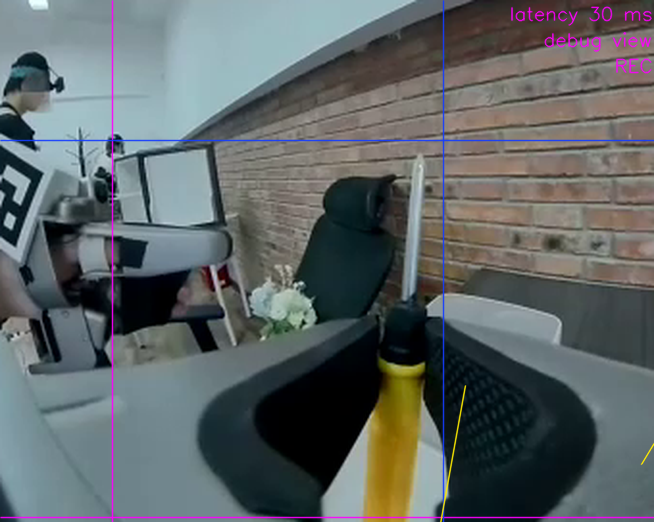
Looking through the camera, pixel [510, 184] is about 55.1 centimeters away.
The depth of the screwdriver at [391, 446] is 12.4 centimeters.
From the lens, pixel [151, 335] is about 209.2 centimeters away.
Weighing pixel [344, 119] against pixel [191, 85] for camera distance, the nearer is pixel [344, 119].
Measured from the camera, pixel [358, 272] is 73.7 centimeters away.
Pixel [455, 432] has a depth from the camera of 9.3 centimeters.
